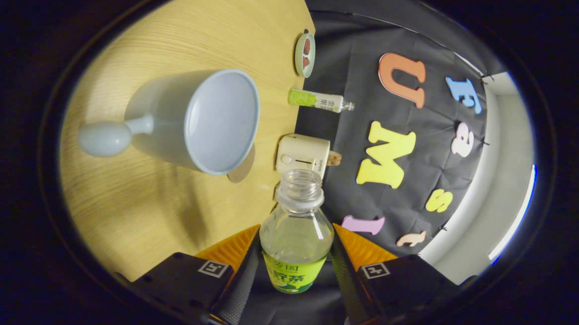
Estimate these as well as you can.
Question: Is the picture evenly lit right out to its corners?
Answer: No, the middle is well lit but the corners are black around the round fisheye view.

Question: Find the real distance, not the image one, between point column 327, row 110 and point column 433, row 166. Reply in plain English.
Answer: The straight-line distance between point column 327, row 110 and point column 433, row 166 is 0.69 m.

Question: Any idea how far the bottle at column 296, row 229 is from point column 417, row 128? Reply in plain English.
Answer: A straight line from the bottle at column 296, row 229 to point column 417, row 128 would be 0.83 m long.

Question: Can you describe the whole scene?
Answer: A wide fisheye view shows a light wooden surface with a large pale blue cup on it, next to a black backdrop with colourful letters such as U, M and F. A clear plastic bottle with a green and yellow label is between the dark and orange gripper jaws at the bottom. A few smaller items, including a cream-coloured boxy object, sit near the edge of the wood.

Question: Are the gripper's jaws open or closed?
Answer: They are partly open, with a gap between them where a clear plastic object sits.

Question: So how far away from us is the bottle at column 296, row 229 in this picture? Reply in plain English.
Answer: The bottle at column 296, row 229 appears at a camera distance of 0.11 m.

